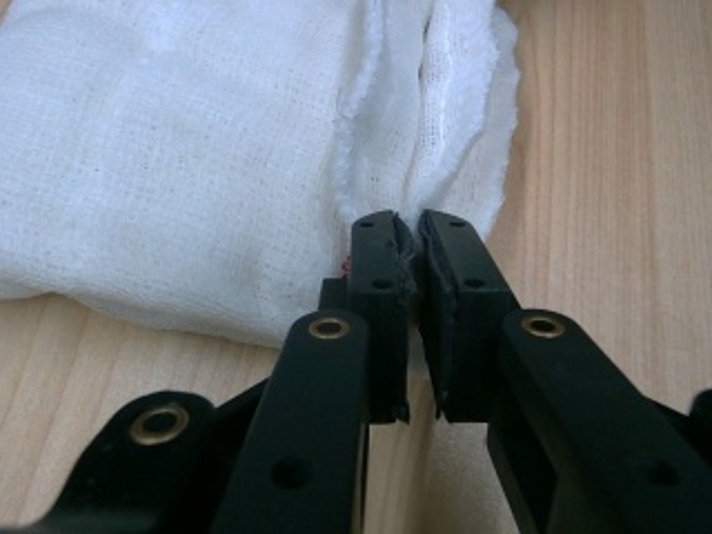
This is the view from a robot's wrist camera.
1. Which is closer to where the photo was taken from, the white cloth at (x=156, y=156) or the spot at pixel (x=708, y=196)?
The white cloth at (x=156, y=156).
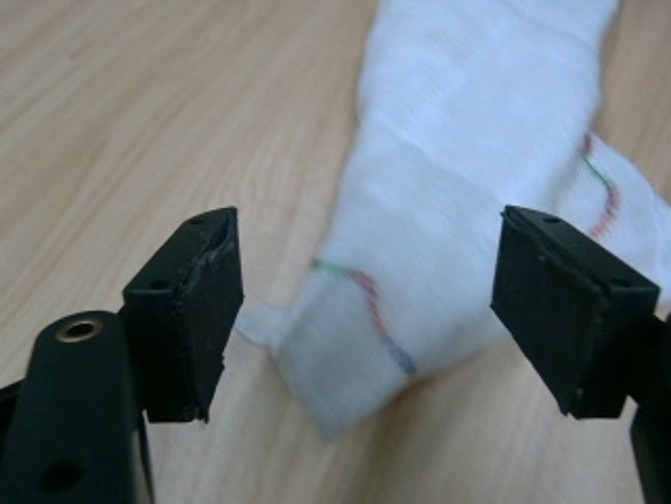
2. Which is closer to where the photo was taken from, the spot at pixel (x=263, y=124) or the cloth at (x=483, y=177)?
The cloth at (x=483, y=177).
